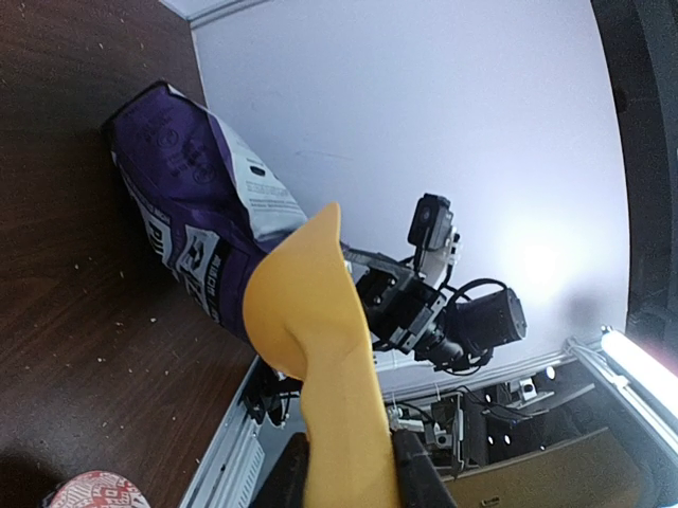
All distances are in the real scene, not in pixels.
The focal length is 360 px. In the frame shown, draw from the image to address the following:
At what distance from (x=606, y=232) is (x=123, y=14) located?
1.099 m

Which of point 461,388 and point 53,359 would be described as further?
point 461,388

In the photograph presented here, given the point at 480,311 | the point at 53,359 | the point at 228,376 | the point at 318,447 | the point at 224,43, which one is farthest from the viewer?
the point at 224,43

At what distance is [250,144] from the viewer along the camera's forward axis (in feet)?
2.396

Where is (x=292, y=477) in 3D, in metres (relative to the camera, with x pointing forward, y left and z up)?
(0.069, 0.012, -0.047)

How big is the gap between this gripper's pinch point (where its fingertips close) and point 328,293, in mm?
50

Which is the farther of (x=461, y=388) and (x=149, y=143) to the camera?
(x=461, y=388)

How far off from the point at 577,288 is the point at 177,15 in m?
1.120

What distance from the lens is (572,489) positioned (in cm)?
214.8

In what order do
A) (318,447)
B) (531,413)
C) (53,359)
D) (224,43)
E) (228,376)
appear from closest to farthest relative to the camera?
1. (318,447)
2. (53,359)
3. (228,376)
4. (224,43)
5. (531,413)

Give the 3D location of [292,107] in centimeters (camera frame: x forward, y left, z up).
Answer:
(70.7, 11.9, 33.6)

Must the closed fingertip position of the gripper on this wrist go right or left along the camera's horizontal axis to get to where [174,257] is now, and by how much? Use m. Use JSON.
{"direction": "left", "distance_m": 0.157}

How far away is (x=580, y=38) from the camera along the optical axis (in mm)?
619

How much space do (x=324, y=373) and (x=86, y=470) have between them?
28.1 centimetres

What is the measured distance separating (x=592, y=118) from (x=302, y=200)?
72.6 cm

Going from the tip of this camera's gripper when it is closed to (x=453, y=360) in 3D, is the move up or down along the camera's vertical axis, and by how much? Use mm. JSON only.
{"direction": "down", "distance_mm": 55}

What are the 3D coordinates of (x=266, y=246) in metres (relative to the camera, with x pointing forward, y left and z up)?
(0.250, 0.059, 0.013)

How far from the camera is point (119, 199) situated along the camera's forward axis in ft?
1.149

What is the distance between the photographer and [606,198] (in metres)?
0.723

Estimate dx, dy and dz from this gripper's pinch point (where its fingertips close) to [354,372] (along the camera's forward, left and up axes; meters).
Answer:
(0.005, -0.001, 0.023)

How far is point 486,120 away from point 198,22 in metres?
0.682

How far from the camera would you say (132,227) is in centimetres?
36.9

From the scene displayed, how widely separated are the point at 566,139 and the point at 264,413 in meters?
0.869

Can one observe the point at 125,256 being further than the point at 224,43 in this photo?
No

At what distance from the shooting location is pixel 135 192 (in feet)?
0.986

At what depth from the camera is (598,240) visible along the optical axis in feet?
2.473

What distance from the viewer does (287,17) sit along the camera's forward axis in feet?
2.132
